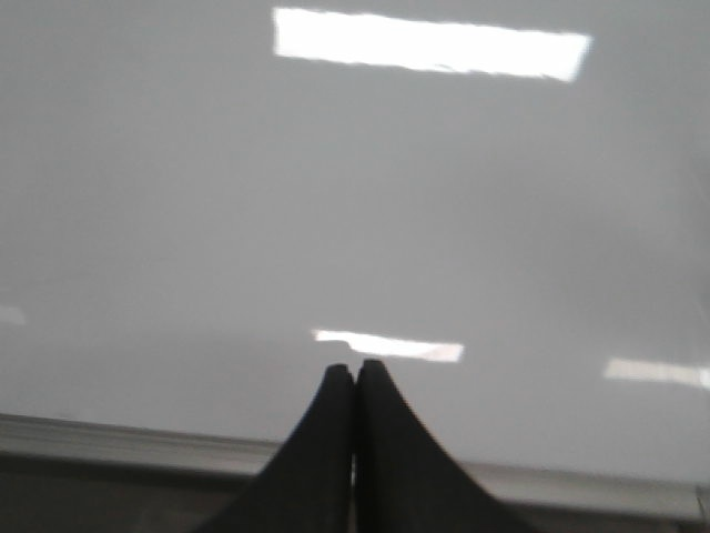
- Give the depth of point (487,245) relative to the camera. (Unit: centimeters) No need to be exact.
= 30
- Length of the straight line joining point (185,351) and point (672,365) (centimeters)? No need to be exact.
= 26
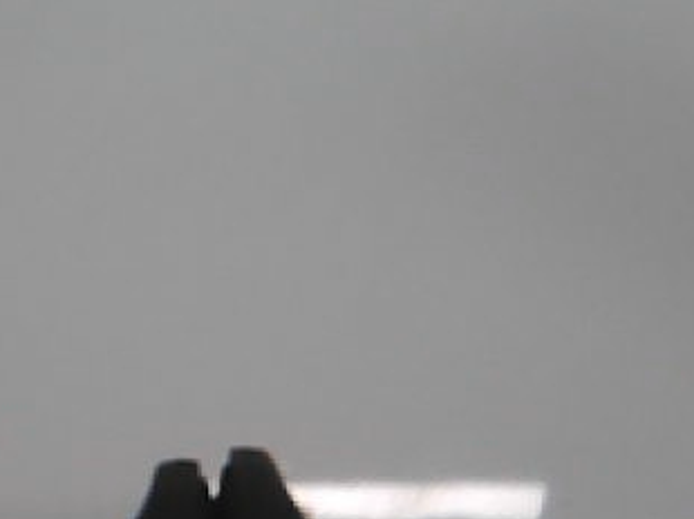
- Give the depth of point (453,112) relative to the camera. (Unit: centimeters) No need to be exact.
= 29
- Length of the straight line joining point (473,461) and point (563,229) (centimeters)? No need to be exact.
= 6
